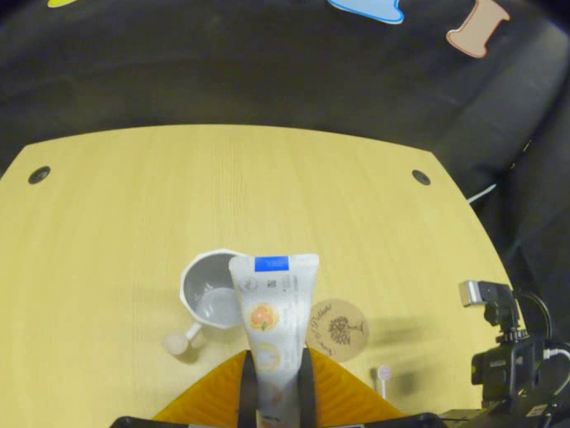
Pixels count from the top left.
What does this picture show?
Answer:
A gripper holds a pale printed tube over a light wooden table, with a mug and a round brown disc on it.
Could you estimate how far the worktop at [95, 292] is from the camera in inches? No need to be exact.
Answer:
About 11 inches
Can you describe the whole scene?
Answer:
A wide-angle camera looks down on a light wood tabletop, where a gripper with orange and black fingers holds a white tube near a pale mug and a round coaster. Black electronic gear with cables sits at the right side of the table. Behind the table is a dark covering with a few colourful cut-out shapes on it.
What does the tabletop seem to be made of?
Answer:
It seems to be made of light wood or a wood-look laminate.
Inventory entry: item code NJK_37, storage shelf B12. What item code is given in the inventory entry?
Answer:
NJK_37
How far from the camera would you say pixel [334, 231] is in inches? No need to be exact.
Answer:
About 17 inches
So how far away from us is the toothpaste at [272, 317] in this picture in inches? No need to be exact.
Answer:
About 5 inches
